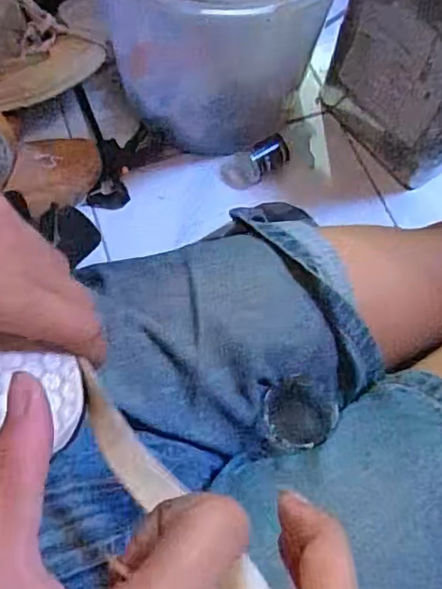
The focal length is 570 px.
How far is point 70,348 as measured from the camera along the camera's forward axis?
9.63 inches

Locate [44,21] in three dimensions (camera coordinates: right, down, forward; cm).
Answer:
(-18.3, -28.4, 57.1)

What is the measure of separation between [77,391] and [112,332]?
13.5 centimetres

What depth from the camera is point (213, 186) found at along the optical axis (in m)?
0.618

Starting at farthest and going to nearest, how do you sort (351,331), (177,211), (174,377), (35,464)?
(177,211), (351,331), (174,377), (35,464)

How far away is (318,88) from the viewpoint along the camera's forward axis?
0.658m

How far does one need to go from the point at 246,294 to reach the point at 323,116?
14.11 inches

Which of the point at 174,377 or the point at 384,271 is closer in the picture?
the point at 174,377

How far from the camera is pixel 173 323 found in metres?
0.374

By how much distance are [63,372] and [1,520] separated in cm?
7.3

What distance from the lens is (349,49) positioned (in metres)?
0.583

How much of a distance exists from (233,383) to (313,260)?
0.107 metres

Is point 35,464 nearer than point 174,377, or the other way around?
point 35,464

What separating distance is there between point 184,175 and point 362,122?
206 mm

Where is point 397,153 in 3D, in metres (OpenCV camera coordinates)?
(0.187, -0.153, 0.609)

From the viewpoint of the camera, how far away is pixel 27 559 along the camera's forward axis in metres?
0.173

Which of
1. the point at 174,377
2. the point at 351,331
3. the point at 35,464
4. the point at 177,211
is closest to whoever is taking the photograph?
the point at 35,464

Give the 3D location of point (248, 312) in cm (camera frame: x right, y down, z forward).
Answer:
(1.8, 1.0, 38.7)

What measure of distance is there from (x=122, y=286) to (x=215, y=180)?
0.258 meters

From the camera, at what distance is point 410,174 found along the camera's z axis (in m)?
0.610

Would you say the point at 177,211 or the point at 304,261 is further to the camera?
the point at 177,211

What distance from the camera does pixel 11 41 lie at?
55.7 centimetres

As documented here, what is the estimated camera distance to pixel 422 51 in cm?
50.5
